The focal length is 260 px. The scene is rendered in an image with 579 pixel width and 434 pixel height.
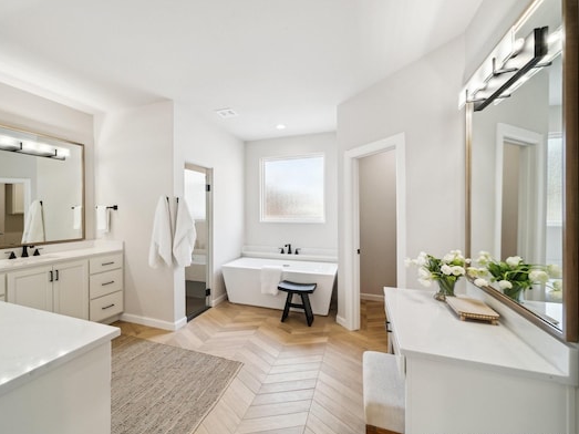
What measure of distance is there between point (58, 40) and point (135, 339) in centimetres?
273

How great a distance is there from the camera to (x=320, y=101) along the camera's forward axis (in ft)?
10.0

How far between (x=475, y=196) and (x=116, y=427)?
8.67 feet

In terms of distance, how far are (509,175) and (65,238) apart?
13.1ft

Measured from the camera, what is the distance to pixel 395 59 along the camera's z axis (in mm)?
2244

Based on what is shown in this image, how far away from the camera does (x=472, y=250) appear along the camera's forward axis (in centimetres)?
173

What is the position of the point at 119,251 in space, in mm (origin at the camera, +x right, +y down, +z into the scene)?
(-2079, 422, 2973)

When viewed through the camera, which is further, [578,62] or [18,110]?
[18,110]

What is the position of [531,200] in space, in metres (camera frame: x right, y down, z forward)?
(1.03, -0.07, 1.20)

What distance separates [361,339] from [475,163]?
2.00 meters

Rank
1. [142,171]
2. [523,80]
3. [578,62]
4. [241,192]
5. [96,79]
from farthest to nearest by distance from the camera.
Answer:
[241,192]
[142,171]
[96,79]
[523,80]
[578,62]

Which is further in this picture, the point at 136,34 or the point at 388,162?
the point at 388,162

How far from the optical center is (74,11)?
153 cm

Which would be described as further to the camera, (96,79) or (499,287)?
(96,79)

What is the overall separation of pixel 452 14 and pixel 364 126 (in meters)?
1.14

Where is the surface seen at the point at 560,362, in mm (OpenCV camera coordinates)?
(939, 510, 986)

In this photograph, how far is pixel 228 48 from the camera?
1.98 metres

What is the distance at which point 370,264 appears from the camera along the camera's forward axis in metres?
4.08

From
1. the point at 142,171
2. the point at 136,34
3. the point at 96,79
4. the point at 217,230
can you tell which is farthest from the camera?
the point at 217,230

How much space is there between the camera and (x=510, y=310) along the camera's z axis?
1310 mm

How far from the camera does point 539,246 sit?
1.16 metres

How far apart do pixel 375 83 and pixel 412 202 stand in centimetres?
130

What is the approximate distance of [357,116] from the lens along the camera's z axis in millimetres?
2919
